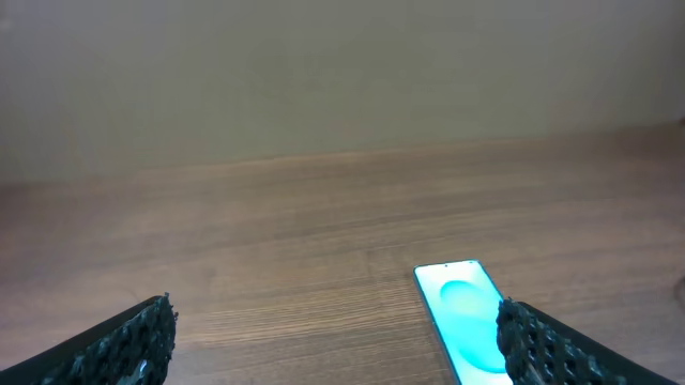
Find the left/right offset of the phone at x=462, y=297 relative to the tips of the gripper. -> 108 mm right
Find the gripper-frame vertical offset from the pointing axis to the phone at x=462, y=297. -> 148 mm down
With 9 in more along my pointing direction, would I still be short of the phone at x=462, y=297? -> No
